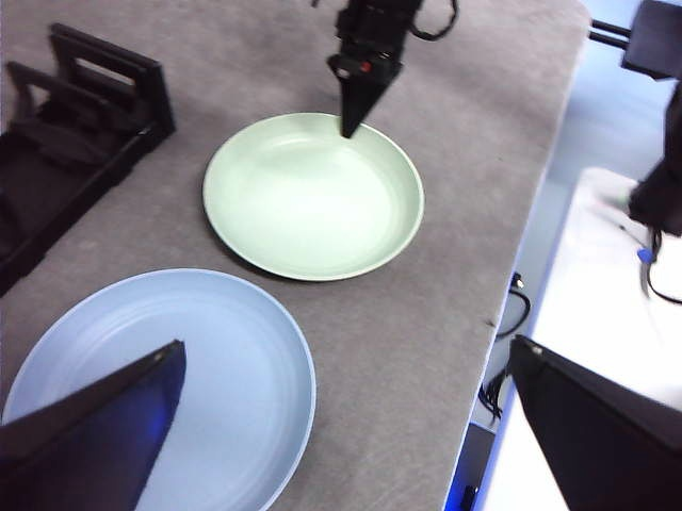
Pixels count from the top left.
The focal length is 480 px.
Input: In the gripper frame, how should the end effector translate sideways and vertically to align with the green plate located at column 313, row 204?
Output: left by 3.4 centimetres; down by 4.5 centimetres
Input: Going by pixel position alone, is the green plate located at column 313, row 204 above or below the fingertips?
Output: above
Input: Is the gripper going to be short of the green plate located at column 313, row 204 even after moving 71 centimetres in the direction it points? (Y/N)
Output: N
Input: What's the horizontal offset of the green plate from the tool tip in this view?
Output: left by 3.4 centimetres
